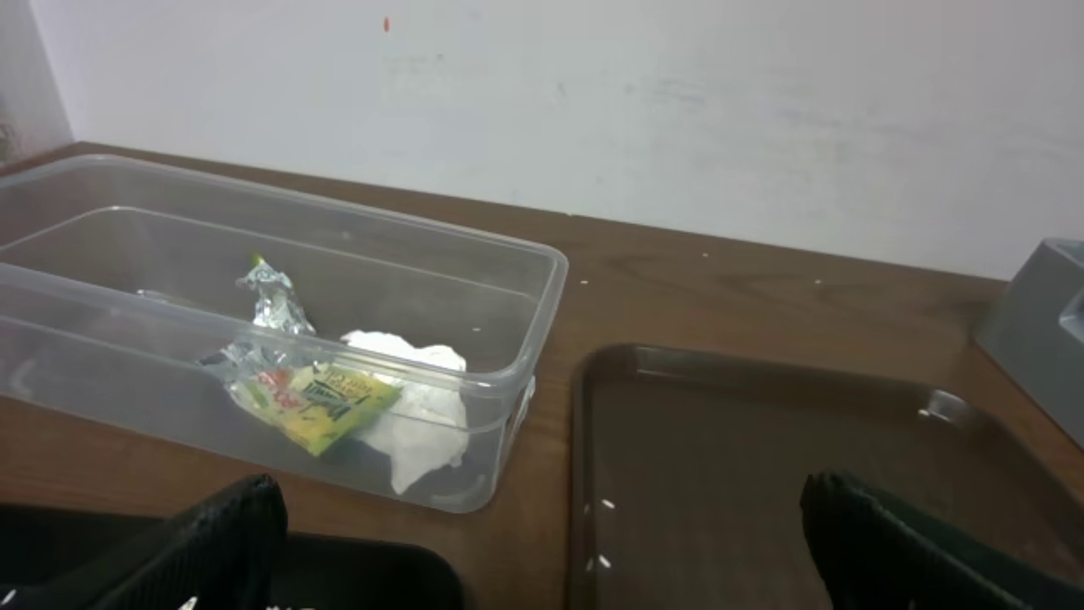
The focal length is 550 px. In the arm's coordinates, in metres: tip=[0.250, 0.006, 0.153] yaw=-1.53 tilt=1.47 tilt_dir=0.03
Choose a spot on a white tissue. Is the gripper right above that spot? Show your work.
White tissue: at (415, 399)
Going straight down, the gripper lands: below the picture
Gap right in the picture ≈ -0.042 m
Gap up in the picture ≈ 0.111 m
Picture right, in the arm's axes = (cos(yaw), sin(yaw)) = (cos(-1.53), sin(-1.53)) = (0.041, -0.999)
Picture up, in the arm's axes = (-sin(yaw), cos(yaw)) = (0.999, 0.041)
Move = gap right × picture right + gap up × picture up = -0.042 × (0.041, -0.999) + 0.111 × (0.999, 0.041) = (0.109, 0.047) m
New position = tip + move = (0.250, 0.006) + (0.109, 0.047) = (0.359, 0.053) m
Distance to move = √(0.109² + 0.047²) = 0.119 m
Lined up (within 0.02 m)? 0.119 ≥ 0.02, so no
